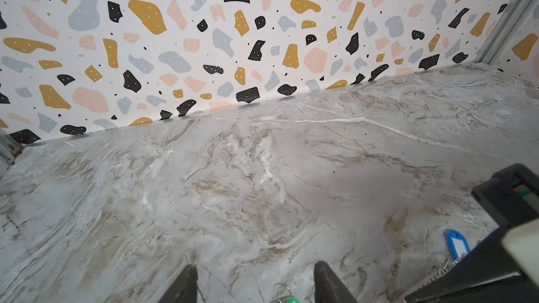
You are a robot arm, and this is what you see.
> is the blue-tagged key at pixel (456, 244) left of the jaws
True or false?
False
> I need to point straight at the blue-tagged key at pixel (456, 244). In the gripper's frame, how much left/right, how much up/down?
Right by 25.3 centimeters / down by 12.2 centimeters
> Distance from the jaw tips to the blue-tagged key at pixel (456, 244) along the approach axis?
12.5 centimeters
